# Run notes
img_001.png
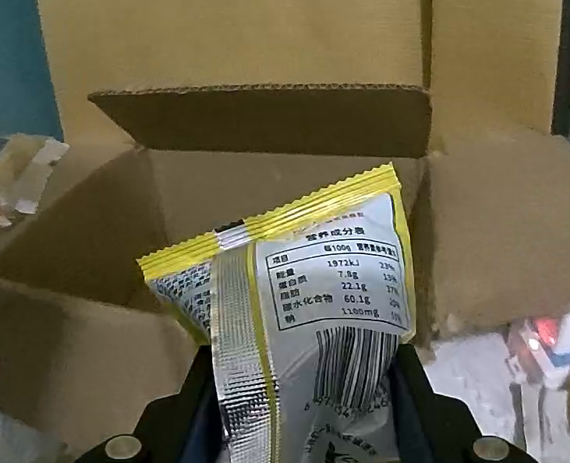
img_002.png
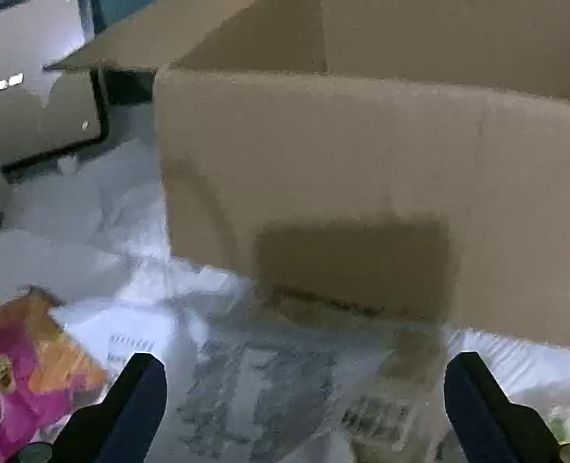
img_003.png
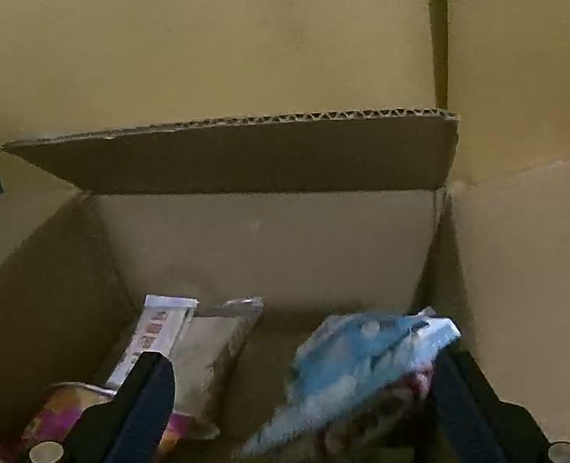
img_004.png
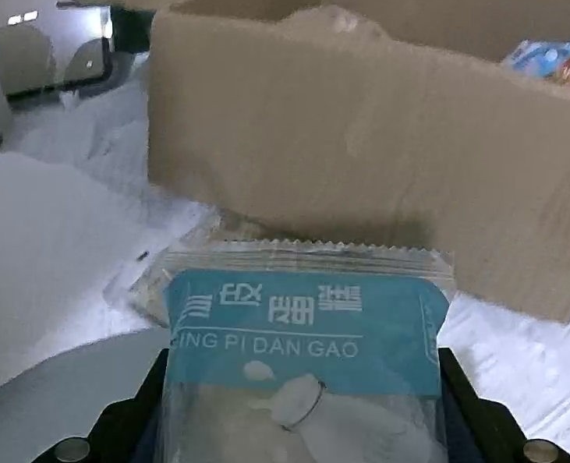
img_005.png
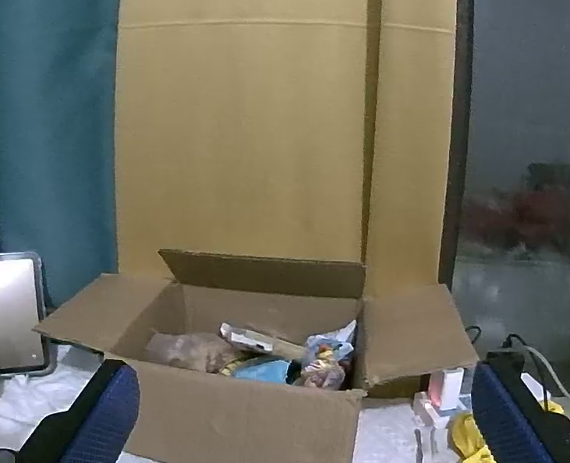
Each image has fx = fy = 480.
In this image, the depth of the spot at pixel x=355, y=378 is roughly 20 in.
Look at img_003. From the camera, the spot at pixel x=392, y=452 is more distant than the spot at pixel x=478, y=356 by 3 in.
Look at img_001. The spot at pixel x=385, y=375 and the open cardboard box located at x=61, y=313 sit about 8 in from each other.
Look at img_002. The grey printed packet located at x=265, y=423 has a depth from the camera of 5 in.
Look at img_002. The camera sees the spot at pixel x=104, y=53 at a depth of 11 in.
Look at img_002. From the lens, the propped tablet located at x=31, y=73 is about 16 in away.
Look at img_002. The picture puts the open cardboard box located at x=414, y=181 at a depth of 8 in.
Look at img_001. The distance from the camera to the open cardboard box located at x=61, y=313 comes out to 9 in.
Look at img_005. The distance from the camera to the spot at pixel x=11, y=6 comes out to 21 in.
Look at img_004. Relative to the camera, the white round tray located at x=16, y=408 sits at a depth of 8 in.
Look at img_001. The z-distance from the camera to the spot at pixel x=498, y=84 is 13 in.
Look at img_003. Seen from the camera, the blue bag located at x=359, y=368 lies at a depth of 9 in.
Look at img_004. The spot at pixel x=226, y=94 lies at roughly 10 in from the camera.
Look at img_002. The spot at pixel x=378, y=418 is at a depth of 7 in.
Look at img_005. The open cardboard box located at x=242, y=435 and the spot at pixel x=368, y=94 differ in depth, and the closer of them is the open cardboard box located at x=242, y=435.
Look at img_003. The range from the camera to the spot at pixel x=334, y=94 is 11 in.
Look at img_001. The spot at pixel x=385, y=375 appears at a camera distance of 4 in.
